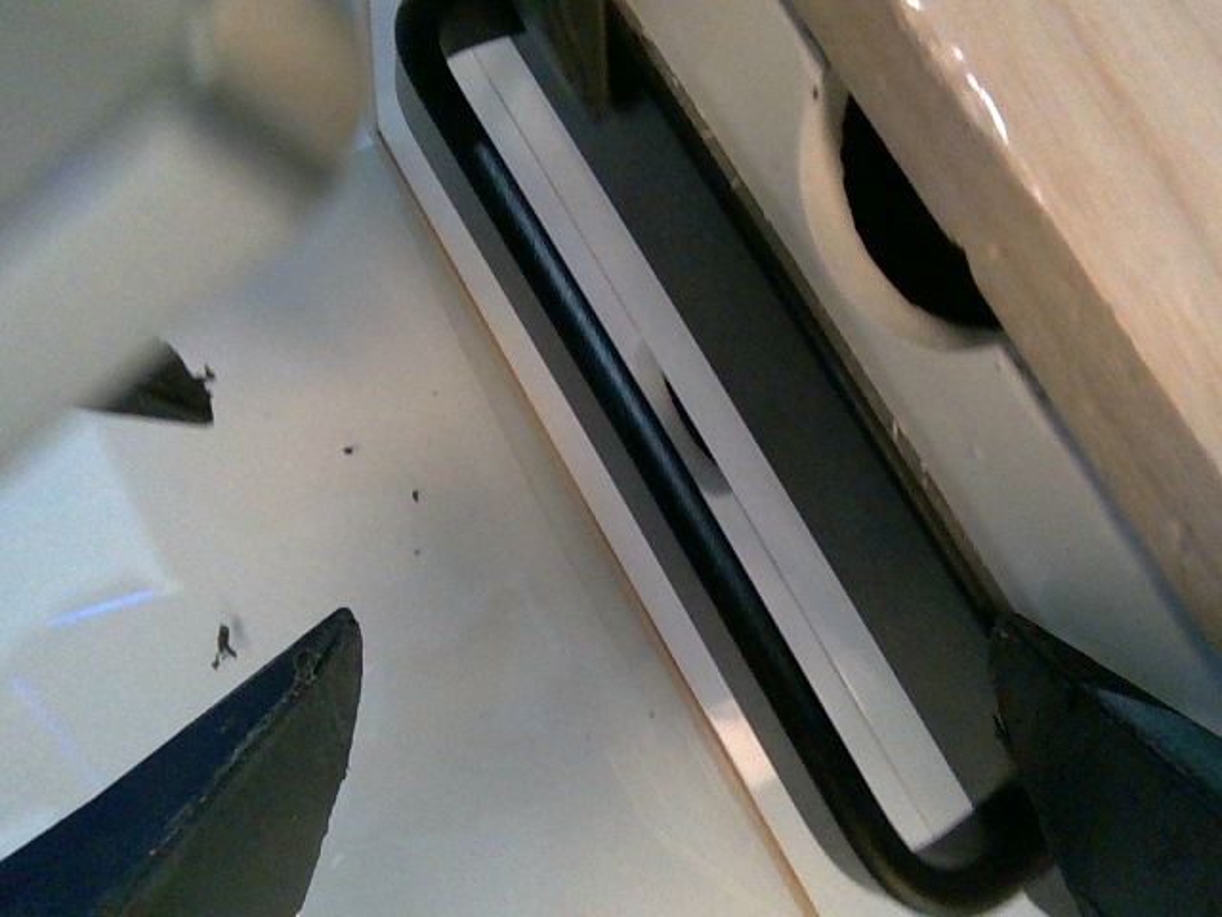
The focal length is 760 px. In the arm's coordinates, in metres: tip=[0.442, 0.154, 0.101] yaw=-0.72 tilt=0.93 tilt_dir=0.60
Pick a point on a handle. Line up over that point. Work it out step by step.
Handle: pixel (632, 423)
Going straight down, the gripper lands at: (467, 707)
Offset right in the picture ≈ -0.006 m, after correcting for the viewing angle (in raw pixels, the point is right of the landing spot)
Offset up in the picture ≈ 0.031 m
Picture right, in the arm's axes = (cos(yaw), sin(yaw)) = (cos(-0.72), sin(-0.72)) = (0.752, -0.659)
Picture up, in the arm's axes = (-sin(yaw), cos(yaw)) = (0.659, 0.752)
Move = offset right × picture right + offset up × picture up = -0.006 × (0.752, -0.659) + 0.031 × (0.659, 0.752) = (0.016, 0.027) m
Goal = tip + move = (0.442, 0.154) + (0.016, 0.027) = (0.458, 0.181) m
Distance to move = √(0.016² + 0.027²) = 0.031 m
Lined up to begin with (within 0.02 m)? 0.031 ≥ 0.02, so no
